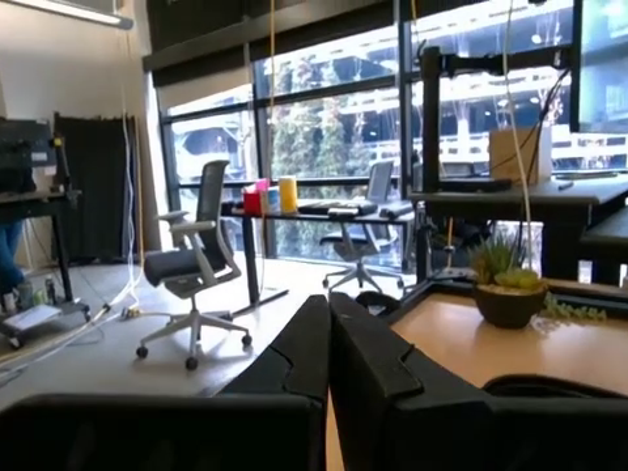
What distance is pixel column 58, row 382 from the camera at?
around 2.08 m
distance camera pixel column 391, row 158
around 3.53 m
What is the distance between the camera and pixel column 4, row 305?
around 2.77 m
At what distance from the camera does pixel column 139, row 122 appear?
around 4.43 m
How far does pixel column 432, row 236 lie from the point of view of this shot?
around 2.42 m
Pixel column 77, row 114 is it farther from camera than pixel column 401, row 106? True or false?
true
